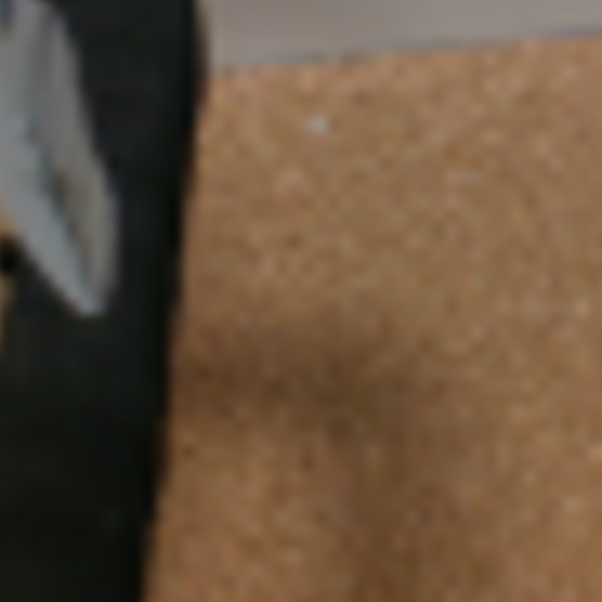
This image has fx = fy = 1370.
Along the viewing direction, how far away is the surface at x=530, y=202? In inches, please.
18.0 inches or so.
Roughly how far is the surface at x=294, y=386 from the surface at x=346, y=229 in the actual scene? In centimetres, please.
I get 6.7 centimetres.
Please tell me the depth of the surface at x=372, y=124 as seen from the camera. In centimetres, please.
The surface at x=372, y=124 sits about 49.4 centimetres away.
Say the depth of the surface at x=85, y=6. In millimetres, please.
Maybe 281 millimetres.
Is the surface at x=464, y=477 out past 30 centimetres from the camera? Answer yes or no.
yes
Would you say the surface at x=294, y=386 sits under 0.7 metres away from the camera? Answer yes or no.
yes
